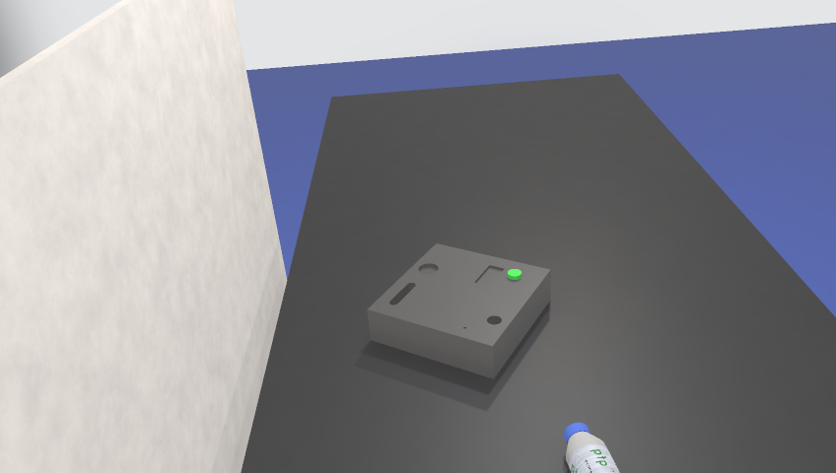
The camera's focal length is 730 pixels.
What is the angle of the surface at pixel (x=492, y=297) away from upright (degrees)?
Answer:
90
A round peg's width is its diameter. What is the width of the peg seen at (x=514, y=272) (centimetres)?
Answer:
2.1
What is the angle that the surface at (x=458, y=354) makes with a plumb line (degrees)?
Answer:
0
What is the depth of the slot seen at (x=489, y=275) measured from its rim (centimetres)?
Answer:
0.4
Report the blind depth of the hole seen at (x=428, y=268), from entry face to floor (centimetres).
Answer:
0.6
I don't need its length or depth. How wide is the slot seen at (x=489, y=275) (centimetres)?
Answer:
2.5
